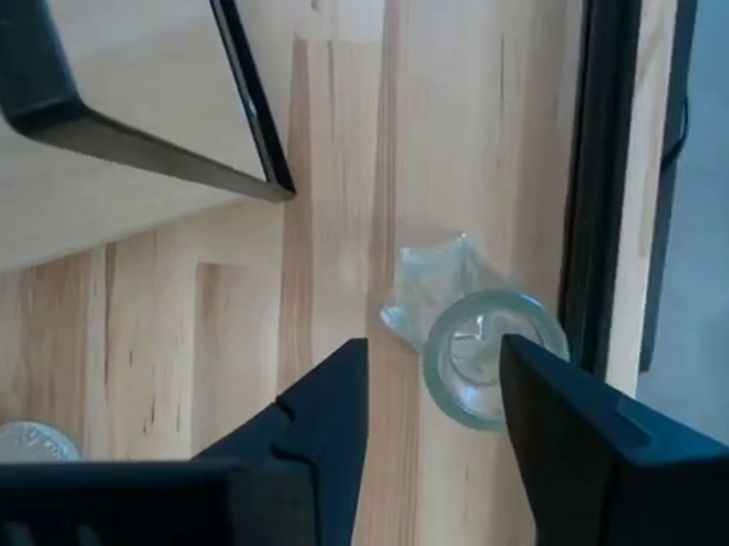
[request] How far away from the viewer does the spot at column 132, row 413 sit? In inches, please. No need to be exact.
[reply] The spot at column 132, row 413 sits about 10 inches away.
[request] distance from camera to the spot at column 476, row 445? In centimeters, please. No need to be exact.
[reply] It's about 26 centimeters away.
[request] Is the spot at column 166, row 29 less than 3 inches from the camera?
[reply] No.
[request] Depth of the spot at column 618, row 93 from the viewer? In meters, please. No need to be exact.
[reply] Its depth is about 0.22 meters.
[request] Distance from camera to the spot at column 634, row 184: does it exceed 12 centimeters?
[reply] Yes.
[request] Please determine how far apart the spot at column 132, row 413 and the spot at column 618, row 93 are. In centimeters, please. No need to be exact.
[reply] About 29 centimeters.
